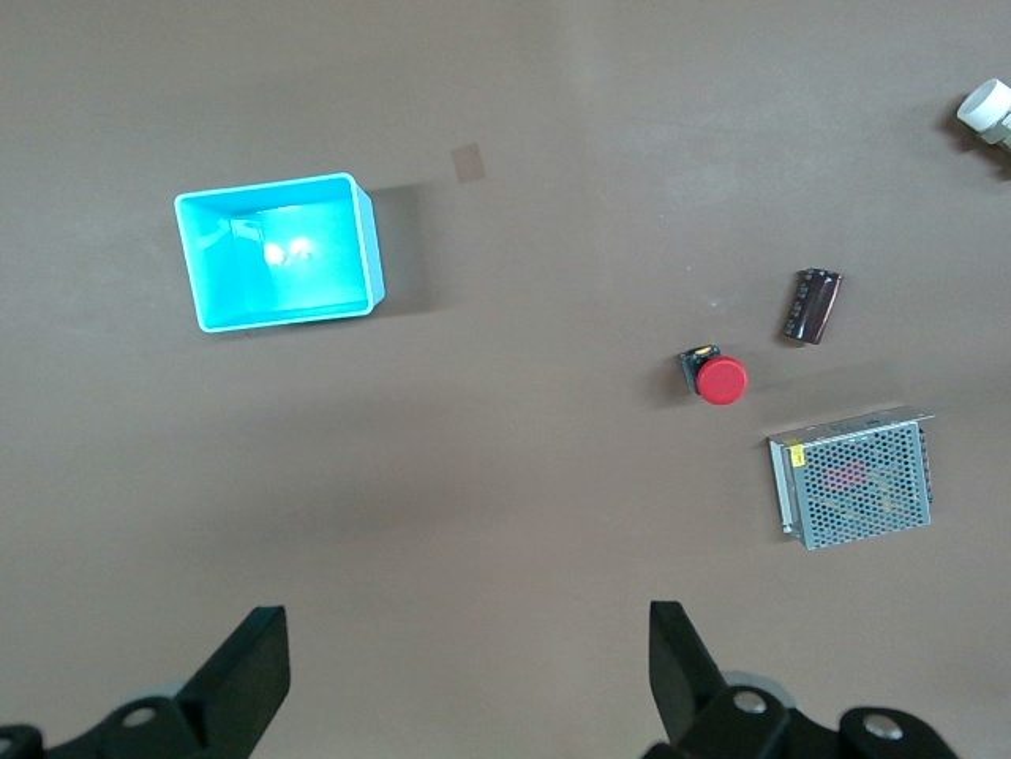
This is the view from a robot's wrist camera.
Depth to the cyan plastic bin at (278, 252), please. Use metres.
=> Approximately 0.543 m.
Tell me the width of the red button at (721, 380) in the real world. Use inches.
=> Approximately 1.6 in.
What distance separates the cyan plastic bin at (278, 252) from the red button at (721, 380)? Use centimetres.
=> Approximately 39.3 cm.
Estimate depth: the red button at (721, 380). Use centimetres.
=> Approximately 47.6 cm.
